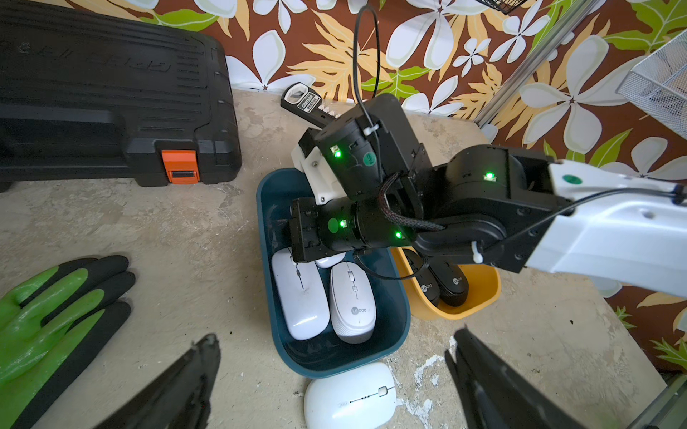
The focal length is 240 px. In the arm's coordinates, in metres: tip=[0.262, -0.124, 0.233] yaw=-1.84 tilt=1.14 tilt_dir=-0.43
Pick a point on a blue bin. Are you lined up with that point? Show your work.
Blue bin: at (320, 356)
Spot straight below the gripper: (274, 383)
Error right in the image ≈ 0.050 m
Error up in the image ≈ 0.026 m
Image right, in the arm's axes = (cos(yaw), sin(yaw)) = (cos(-1.84), sin(-1.84)) = (-0.266, -0.964)
Image up, in the arm's axes = (-sin(yaw), cos(yaw)) = (0.964, -0.266)
Move = error right × image right + error up × image up = 0.050 × (-0.266, -0.964) + 0.026 × (0.964, -0.266) = (0.012, -0.055) m
Target = tip + move = (0.262, -0.124) + (0.012, -0.055) = (0.274, -0.179) m
Length of the move = √(0.012² + (-0.055)²) = 0.056 m
Lined up (within 0.02 m)? 0.056 ≥ 0.02, so no
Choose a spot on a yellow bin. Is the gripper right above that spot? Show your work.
Yellow bin: at (483, 276)
Spot straight below the gripper: (274, 383)
Error right in the image ≈ 0.307 m
Error up in the image ≈ 0.140 m
Image right, in the arm's axes = (cos(yaw), sin(yaw)) = (cos(-1.84), sin(-1.84)) = (-0.266, -0.964)
Image up, in the arm's axes = (-sin(yaw), cos(yaw)) = (0.964, -0.266)
Move = error right × image right + error up × image up = 0.307 × (-0.266, -0.964) + 0.140 × (0.964, -0.266) = (0.053, -0.333) m
Target = tip + move = (0.262, -0.124) + (0.053, -0.333) = (0.315, -0.457) m
Length of the move = √(0.053² + (-0.333)²) = 0.337 m
Lined up (within 0.02 m)? 0.337 ≥ 0.02, so no
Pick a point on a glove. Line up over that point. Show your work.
Glove: at (63, 313)
Spot straight below the gripper: (274, 383)
Error right in the image ≈ -0.201 m
Error up in the image ≈ 0.045 m
Image right, in the arm's axes = (cos(yaw), sin(yaw)) = (cos(-1.84), sin(-1.84)) = (-0.266, -0.964)
Image up, in the arm's axes = (-sin(yaw), cos(yaw)) = (0.964, -0.266)
Move = error right × image right + error up × image up = -0.201 × (-0.266, -0.964) + 0.045 × (0.964, -0.266) = (0.097, 0.182) m
Target = tip + move = (0.262, -0.124) + (0.097, 0.182) = (0.359, 0.058) m
Length of the move = √(0.097² + 0.182²) = 0.206 m
Lined up to begin with (within 0.02 m)? 0.206 ≥ 0.02, so no
